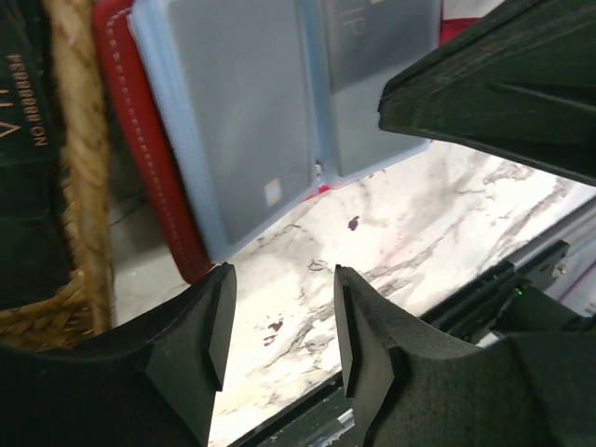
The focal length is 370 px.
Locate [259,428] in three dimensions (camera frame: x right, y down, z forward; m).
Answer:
(-0.032, 0.155, 0.281)

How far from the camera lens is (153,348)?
6.8 cm

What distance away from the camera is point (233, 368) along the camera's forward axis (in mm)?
226

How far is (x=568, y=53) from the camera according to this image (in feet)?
0.325

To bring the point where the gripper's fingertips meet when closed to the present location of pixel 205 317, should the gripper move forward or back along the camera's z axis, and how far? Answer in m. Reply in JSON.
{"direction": "back", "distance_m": 0.047}

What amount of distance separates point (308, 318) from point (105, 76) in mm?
186

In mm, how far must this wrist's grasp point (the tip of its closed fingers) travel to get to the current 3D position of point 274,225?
44

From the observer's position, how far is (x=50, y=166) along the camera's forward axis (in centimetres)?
11.5

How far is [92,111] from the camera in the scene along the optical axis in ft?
0.230

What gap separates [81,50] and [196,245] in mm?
86

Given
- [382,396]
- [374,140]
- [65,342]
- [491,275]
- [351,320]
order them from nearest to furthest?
[382,396]
[351,320]
[65,342]
[374,140]
[491,275]

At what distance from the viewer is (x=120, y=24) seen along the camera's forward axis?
8.6 centimetres

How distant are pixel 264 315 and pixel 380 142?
11.8 cm

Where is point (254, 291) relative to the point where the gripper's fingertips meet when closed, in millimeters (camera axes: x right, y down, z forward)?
(-19, 17, 54)

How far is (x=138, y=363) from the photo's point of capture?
0.061 m

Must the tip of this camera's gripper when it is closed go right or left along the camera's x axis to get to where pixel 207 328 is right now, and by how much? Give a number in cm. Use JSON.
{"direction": "left", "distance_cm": 2.0}

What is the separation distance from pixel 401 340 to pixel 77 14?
84 mm

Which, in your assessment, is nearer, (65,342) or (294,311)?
(65,342)

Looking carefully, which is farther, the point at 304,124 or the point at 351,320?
the point at 304,124

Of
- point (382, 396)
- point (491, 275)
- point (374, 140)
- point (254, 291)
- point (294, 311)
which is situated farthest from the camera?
point (491, 275)

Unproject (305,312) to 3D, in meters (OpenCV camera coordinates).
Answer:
(0.003, 0.054, 0.236)

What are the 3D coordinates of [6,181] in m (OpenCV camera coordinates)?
(-0.088, -0.014, 0.108)

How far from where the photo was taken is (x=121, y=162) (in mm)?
135

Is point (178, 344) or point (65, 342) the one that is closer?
point (178, 344)

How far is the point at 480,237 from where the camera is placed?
311mm

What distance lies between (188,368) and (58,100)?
0.087 meters
